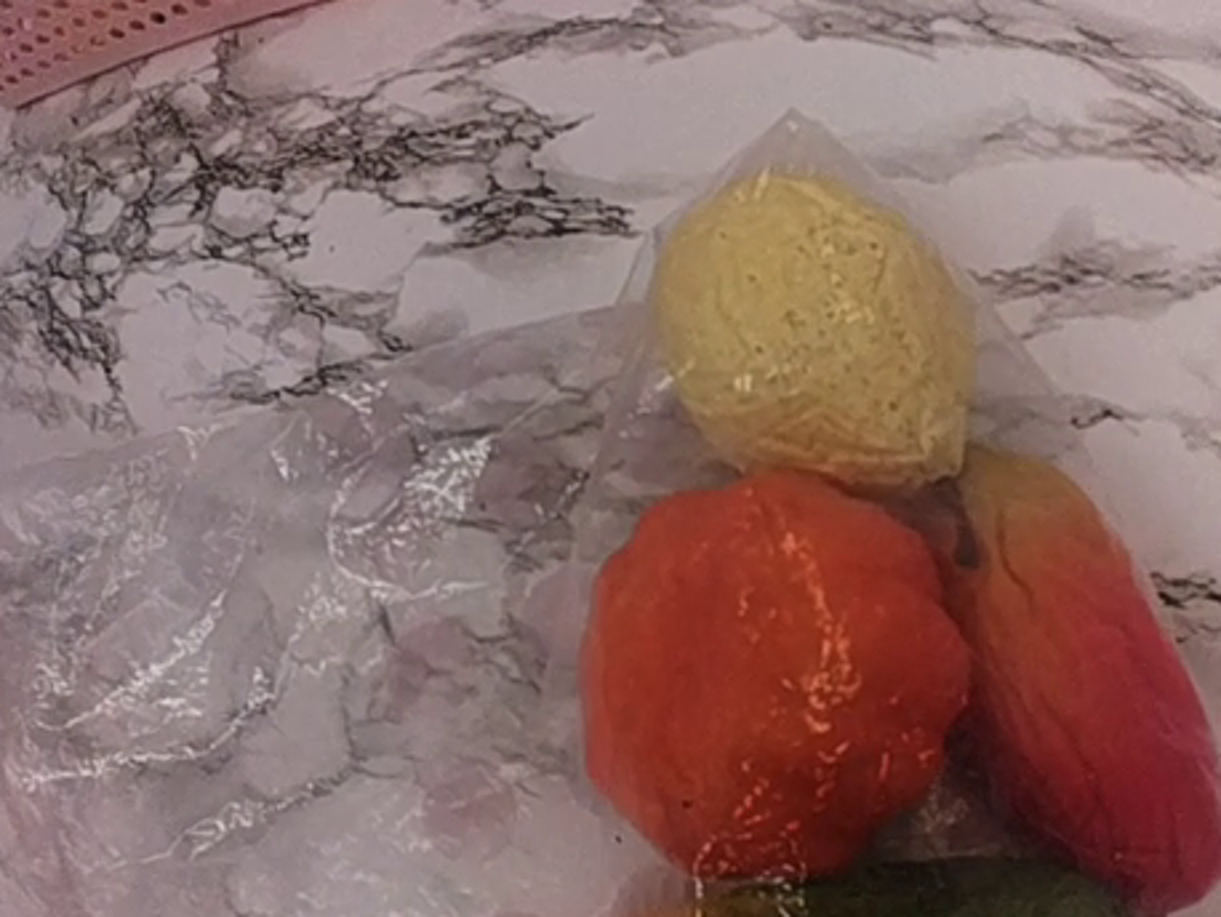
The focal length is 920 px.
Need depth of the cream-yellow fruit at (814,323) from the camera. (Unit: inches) Approximately 6.8 in
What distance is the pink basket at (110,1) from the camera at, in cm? Approximately 30.7 cm
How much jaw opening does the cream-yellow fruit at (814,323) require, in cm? Approximately 6.8 cm
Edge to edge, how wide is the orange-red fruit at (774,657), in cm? Approximately 7.4 cm
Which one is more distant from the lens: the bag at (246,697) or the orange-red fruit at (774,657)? The bag
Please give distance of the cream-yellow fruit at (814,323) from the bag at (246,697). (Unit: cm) Approximately 19.1 cm
